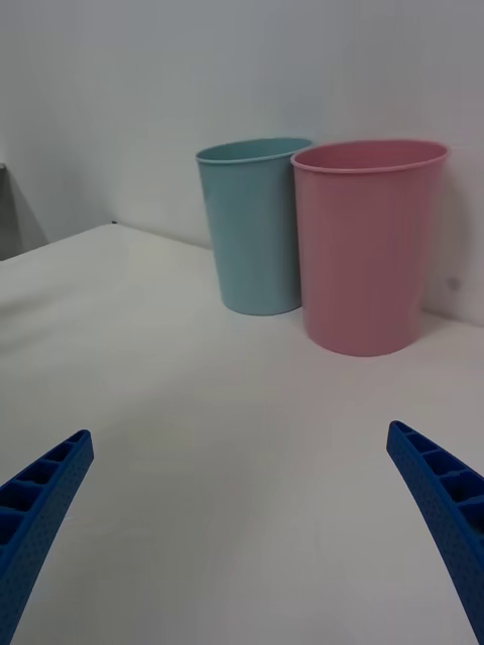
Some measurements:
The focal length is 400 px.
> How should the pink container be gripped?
Pinch its rim gently, with one finger inside and one outside, so the wall isn't crushed.
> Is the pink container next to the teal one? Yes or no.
Yes
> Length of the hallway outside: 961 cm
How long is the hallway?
The hallway is 961 cm long.
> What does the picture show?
Two open containers, one pink and one teal, stand on a white surface near a white wall, with blue gripper fingers in the foreground.
> What distance is point (410, 21) from the camera at? Tell me briefly.
The range from the camera to point (410, 21) is 41.9 centimetres.
> i need the depth for the light blue bin seen at (254, 227)
Use a full sentence.
Along the camera's viewing axis, the light blue bin seen at (254, 227) is 51.4 centimetres out.
> Of point (433, 152) and point (126, 130), which has the smaller depth? Use a full sentence.
Between point (433, 152) and point (126, 130), the one closer to the camera is point (433, 152).
> What's the distance to the pink bin seen at (368, 248) from the camera position? Use a full sentence.
The camera's distance to the pink bin seen at (368, 248) comes out to 41.0 centimetres.
